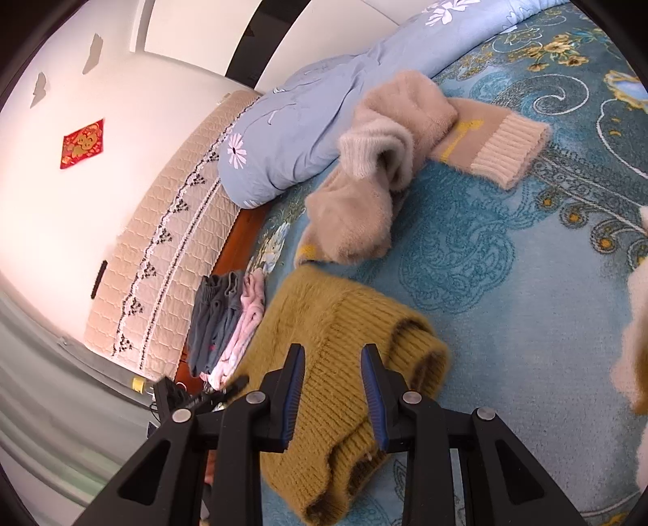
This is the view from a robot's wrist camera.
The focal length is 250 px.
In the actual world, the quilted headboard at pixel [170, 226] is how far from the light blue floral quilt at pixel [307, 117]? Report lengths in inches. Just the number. 28.7
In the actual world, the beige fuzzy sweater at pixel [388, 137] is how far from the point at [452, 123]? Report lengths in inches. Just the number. 4.4
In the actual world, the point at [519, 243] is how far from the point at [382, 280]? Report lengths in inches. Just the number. 5.7
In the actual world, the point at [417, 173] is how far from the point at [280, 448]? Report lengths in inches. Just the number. 11.8
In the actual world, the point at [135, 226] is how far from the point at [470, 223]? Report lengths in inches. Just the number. 47.9
